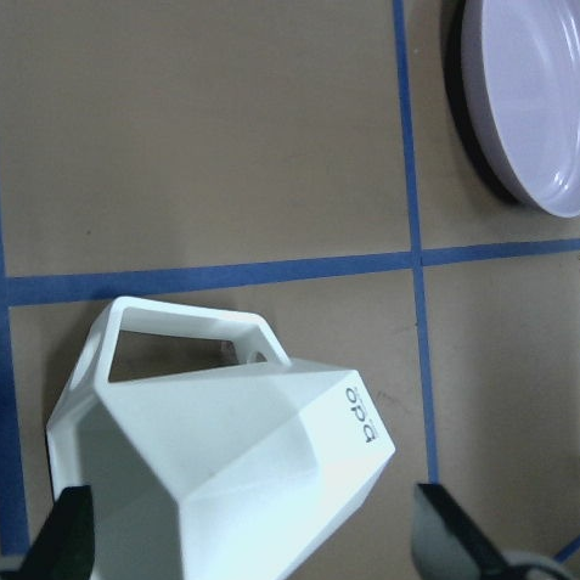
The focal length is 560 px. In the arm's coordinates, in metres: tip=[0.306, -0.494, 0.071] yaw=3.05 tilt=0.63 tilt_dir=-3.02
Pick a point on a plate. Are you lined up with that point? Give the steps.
Plate: pixel (529, 54)
Where the gripper would land if lowered straight down: (255, 495)
Offset right in the image: about 0.319 m
Offset up in the image: about 0.234 m
Image right, in the arm's axes = (cos(yaw), sin(yaw)) = (cos(3.05), sin(3.05)) = (-0.996, 0.091)
Image up, in the arm's axes = (-sin(yaw), cos(yaw)) = (-0.091, -0.996)
Move = offset right * image right + offset up * image up = 0.319 * (-0.996, 0.091) + 0.234 * (-0.091, -0.996) = (-0.339, -0.204) m
New position = tip + move = (0.306, -0.494) + (-0.339, -0.204) = (-0.033, -0.698) m
Length of the move = sqrt((-0.339)^2 + (-0.204)^2) = 0.396 m
Lined up (within 0.02 m)? 0.396 >= 0.02, so no
